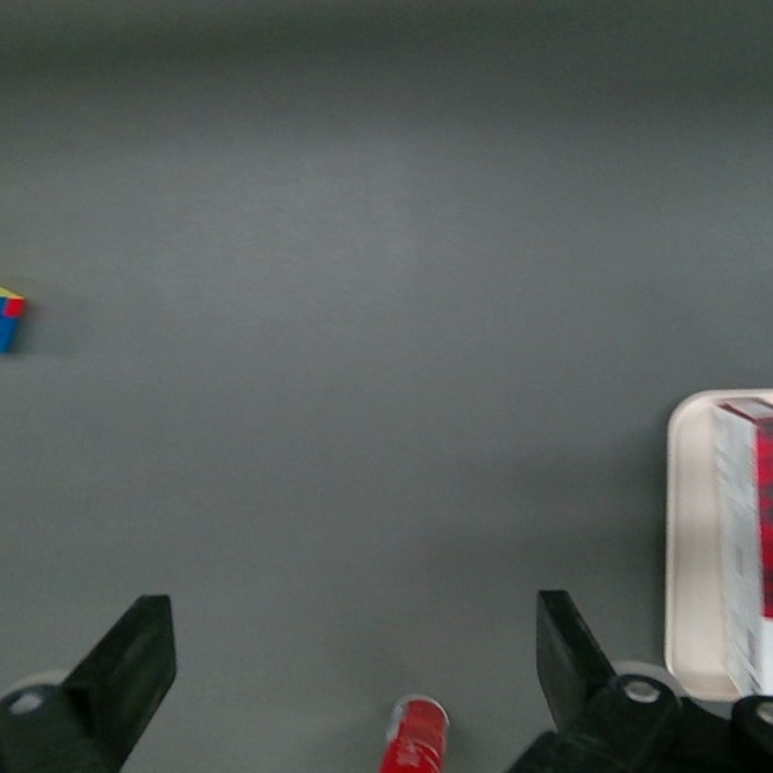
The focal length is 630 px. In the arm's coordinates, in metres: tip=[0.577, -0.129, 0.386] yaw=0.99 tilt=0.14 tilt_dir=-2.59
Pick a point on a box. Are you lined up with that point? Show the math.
Box: at (765, 442)
Where the gripper would land: (433, 407)
Gap right in the picture ≈ 0.230 m
Gap up in the picture ≈ -0.012 m
Picture right, in the arm's axes = (cos(yaw), sin(yaw)) = (cos(0.99), sin(0.99)) = (0.549, 0.836)
Picture up, in the arm's axes = (-sin(yaw), cos(yaw)) = (-0.836, 0.549)
Move = gap right · picture right + gap up · picture up = 0.230 · (0.549, 0.836) + (-0.012) · (-0.836, 0.549) = (0.136, 0.186) m
New position = tip + move = (0.577, -0.129) + (0.136, 0.186) = (0.713, 0.057) m
Length of the move = √(0.136² + 0.186²) = 0.230 m
Lined up (within 0.02 m)? 0.230 ≥ 0.02, so no
